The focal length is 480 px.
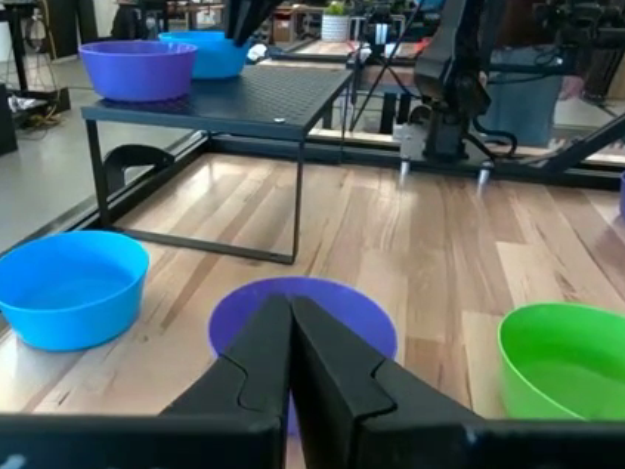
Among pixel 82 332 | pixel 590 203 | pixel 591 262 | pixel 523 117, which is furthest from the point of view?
pixel 523 117

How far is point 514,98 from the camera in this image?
165.6cm

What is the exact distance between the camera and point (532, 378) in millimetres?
336

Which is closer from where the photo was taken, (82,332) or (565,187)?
(82,332)

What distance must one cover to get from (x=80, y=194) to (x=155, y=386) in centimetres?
230.7

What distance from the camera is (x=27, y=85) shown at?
3112 millimetres

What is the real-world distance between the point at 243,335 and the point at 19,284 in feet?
1.127

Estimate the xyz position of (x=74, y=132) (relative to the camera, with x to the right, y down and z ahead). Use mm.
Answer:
(-1666, -717, 3182)

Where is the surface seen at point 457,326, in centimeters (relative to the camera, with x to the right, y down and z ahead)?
(11.1, 7.2, 38.9)

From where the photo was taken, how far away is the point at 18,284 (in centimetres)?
34.8

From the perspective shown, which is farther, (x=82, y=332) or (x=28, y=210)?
(x=28, y=210)

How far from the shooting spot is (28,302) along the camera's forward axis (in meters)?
0.351

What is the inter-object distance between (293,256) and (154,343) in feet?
0.528

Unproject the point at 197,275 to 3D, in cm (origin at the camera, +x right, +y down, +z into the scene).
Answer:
(-10.4, 3.7, 42.1)

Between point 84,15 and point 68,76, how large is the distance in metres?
0.487

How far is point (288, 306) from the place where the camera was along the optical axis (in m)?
0.098

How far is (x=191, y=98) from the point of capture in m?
0.464

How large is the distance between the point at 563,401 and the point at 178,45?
1.483ft

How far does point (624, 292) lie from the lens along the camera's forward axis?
0.450 metres

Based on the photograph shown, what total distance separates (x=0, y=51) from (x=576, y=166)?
12.462 feet

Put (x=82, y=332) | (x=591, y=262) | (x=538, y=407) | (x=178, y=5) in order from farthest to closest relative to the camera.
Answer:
(x=178, y=5), (x=591, y=262), (x=82, y=332), (x=538, y=407)

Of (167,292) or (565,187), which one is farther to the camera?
(565,187)

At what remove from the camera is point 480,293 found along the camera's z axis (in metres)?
0.433
